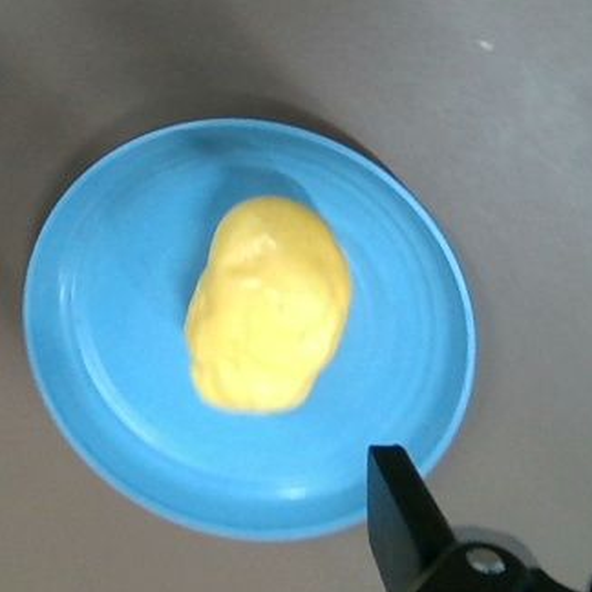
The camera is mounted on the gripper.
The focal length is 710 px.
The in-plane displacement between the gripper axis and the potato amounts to 35 mm right and 10 mm up.
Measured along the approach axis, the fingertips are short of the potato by 108 mm.
